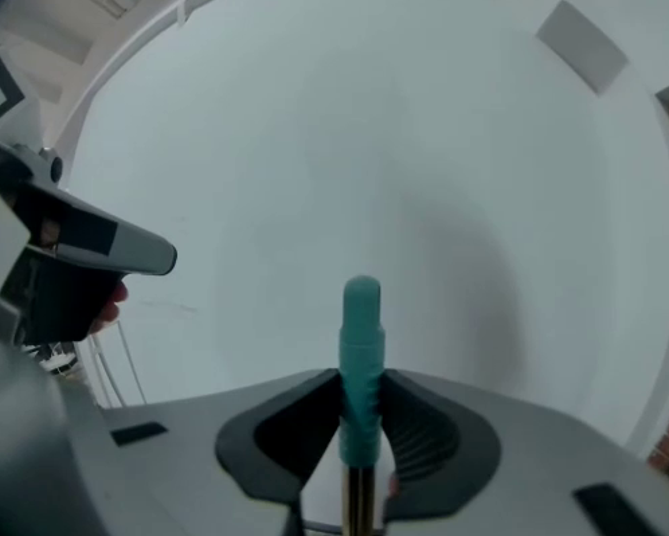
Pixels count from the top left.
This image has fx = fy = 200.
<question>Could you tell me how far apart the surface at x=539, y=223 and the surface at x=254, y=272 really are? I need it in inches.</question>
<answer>20.6</answer>
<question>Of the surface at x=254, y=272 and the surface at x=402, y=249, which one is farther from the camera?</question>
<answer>surface at x=254, y=272</answer>
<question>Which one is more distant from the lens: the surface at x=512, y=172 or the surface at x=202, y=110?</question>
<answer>surface at x=202, y=110</answer>
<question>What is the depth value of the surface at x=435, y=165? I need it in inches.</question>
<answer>11.1</answer>
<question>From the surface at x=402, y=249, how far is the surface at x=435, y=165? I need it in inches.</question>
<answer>5.9</answer>
